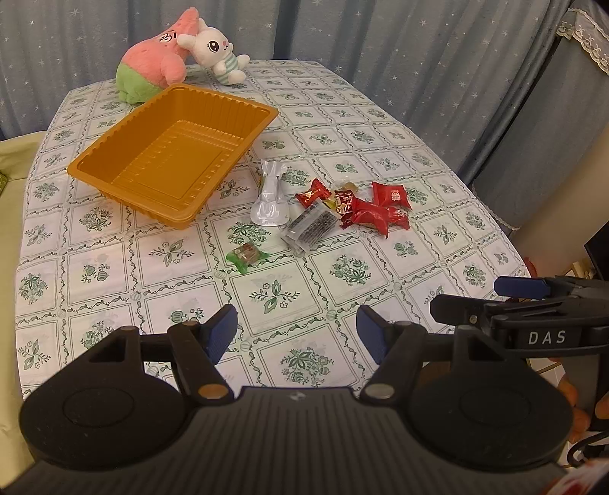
Measure the straight-line distance from pixel [536, 220] to pixel [135, 53]. (Unit: mm) Use a full sentence.
=> The Euclidean distance from pixel [536, 220] to pixel [135, 53] measures 1824 millimeters.
What's the z-distance of pixel [536, 220] from the camera? (Unit: mm) Use a full sentence.
=> Seen from the camera, pixel [536, 220] lies at a depth of 1144 millimeters.
Is the separation between pixel [349, 233] and the camera under 700 millimeters? True or false?
=> True.
Need to know the nearer one: pixel [135, 53] or pixel [234, 453]. Use a full sentence.
=> Of pixel [234, 453] and pixel [135, 53], the one nearer the lens is pixel [234, 453].
How far from pixel [466, 354] is pixel [349, 233]? (Unit: mm) Use a full sentence.
=> Pixel [466, 354] lies at a distance from pixel [349, 233] of about 322 millimeters.
